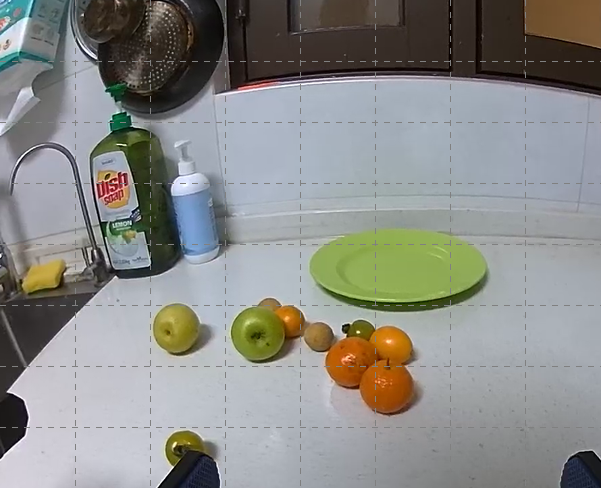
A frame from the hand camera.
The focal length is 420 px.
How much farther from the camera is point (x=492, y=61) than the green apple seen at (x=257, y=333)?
23.1 cm.
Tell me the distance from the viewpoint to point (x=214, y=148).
67.4 cm.
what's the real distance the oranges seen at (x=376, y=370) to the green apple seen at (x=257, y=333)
12.4 cm.
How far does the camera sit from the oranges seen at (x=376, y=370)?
29.7 cm.
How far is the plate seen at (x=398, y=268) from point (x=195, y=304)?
26.6 cm.
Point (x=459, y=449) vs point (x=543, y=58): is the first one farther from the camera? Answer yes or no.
No.
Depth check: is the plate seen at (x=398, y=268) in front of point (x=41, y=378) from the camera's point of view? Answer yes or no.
No.
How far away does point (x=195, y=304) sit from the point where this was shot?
51.6 cm.
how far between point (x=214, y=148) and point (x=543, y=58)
57.0 cm.
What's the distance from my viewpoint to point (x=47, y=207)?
76.3 cm.
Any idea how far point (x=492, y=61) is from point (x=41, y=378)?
78.9 cm.
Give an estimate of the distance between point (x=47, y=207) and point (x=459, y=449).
85.9 cm.
